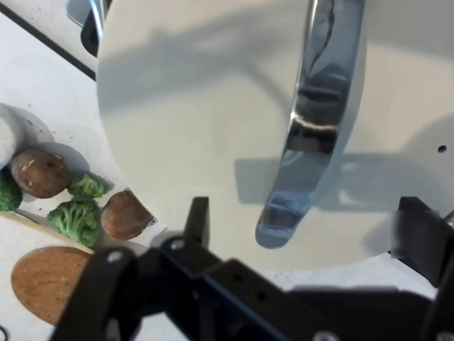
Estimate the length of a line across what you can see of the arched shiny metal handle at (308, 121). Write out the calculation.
Real size ≈ 2.1 cm
Edge pixels: (290, 117), (340, 129)
Size in the image = √((340 − 290)² + (129 − 117)²) = 51 px
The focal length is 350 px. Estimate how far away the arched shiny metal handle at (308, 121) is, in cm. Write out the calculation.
Depth = focal length × real size ÷ size in the image = 350 × 2.1 ÷ 51 = 14.4 cm
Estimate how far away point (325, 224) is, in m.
0.197
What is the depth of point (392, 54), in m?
0.149
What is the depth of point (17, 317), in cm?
55.1
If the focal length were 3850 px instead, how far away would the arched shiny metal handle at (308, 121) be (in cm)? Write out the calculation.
Depth = focal length × real size ÷ size in the image = 3850 × 2.1 ÷ 51 = 158.5 cm
